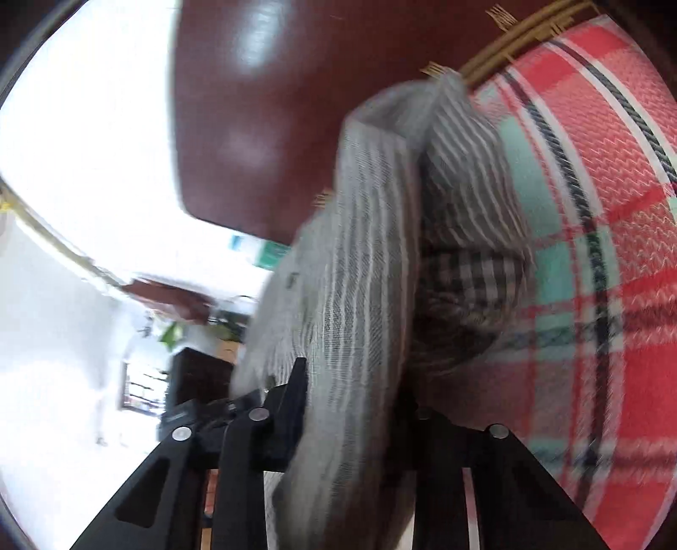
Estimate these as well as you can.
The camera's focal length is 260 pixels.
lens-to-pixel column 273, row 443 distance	7.3 cm
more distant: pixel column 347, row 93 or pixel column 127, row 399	pixel column 127, row 399
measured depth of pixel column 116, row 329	196.9 cm
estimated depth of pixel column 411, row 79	14.0 cm
